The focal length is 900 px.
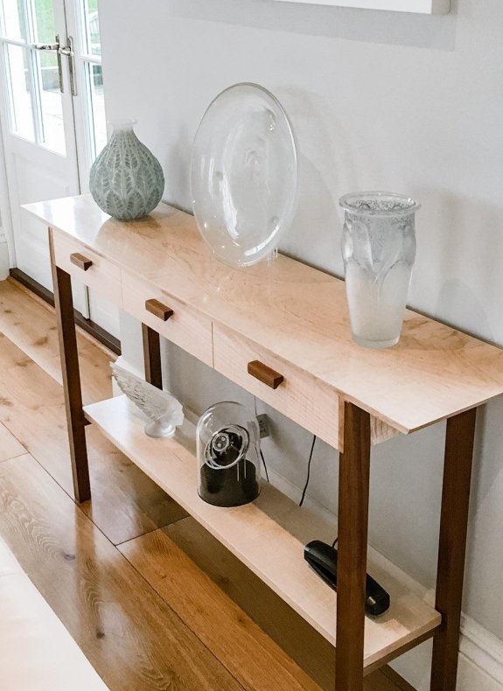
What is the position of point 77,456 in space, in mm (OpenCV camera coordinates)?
(-447, 284, 2351)

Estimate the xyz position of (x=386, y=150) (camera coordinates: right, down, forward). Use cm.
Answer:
(24, -34, 156)

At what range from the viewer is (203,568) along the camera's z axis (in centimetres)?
215

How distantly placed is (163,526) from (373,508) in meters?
0.68

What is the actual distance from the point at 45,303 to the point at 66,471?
135 centimetres

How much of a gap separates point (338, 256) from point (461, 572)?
626 mm

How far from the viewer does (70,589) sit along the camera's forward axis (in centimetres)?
209

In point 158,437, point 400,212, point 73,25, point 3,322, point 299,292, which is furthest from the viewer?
point 3,322

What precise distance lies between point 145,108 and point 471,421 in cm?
125

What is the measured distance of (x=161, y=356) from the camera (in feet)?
8.12

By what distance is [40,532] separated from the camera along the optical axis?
7.55 ft

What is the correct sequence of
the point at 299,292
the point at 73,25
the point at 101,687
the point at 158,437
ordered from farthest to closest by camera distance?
the point at 73,25, the point at 158,437, the point at 299,292, the point at 101,687

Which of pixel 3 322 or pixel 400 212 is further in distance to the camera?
pixel 3 322

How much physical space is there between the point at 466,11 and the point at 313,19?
38cm

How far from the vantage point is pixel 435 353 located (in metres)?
1.42

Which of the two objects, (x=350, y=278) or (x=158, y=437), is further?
(x=158, y=437)

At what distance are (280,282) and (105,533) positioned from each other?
921 mm

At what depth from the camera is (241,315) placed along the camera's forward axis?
5.10ft

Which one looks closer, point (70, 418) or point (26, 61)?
point (70, 418)

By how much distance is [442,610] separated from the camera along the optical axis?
1.61 m

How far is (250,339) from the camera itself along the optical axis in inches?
57.8

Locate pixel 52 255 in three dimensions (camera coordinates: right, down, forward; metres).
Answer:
(-0.47, -0.22, 2.17)

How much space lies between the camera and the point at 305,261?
1847mm
